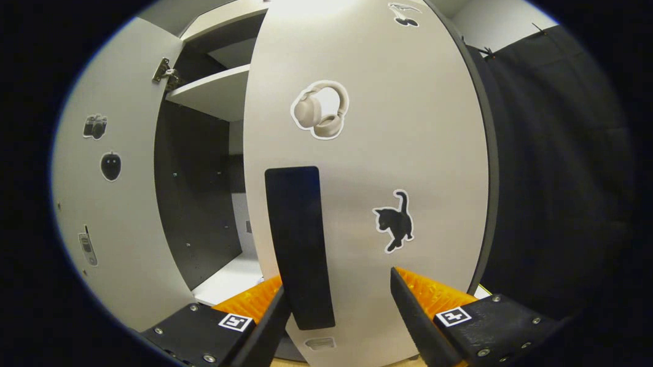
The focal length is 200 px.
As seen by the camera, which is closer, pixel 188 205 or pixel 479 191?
pixel 479 191

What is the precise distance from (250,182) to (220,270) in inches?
16.53

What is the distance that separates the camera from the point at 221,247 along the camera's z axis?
1.502 ft

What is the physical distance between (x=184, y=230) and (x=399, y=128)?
1.463ft

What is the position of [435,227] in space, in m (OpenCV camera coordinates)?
(0.102, 0.048, 0.159)

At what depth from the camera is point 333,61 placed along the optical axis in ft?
0.481

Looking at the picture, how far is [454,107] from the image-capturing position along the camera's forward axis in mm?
151

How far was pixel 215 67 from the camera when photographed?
407 millimetres

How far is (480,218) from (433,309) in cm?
14.3

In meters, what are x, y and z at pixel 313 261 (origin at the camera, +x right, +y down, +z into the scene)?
(-0.010, 0.062, 0.125)

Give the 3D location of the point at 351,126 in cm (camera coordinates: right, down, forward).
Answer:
(2.0, -5.3, 15.2)

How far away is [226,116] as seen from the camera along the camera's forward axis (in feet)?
1.554

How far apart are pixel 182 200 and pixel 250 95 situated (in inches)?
13.30

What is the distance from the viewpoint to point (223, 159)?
0.518 meters

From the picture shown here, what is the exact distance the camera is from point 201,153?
0.413 meters

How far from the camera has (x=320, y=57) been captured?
0.479 ft

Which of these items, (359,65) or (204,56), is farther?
(204,56)

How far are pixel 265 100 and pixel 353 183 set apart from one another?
11.1cm

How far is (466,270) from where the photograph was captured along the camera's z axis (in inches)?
6.47

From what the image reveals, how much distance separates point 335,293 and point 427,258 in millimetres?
99

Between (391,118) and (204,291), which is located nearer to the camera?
(391,118)
